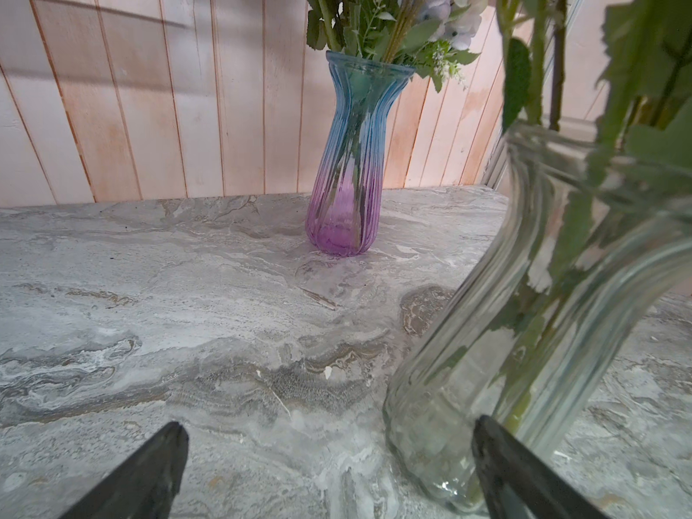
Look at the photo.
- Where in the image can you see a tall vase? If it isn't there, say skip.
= column 346, row 179
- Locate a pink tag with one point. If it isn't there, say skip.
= skip
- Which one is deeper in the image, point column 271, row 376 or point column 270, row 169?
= point column 270, row 169
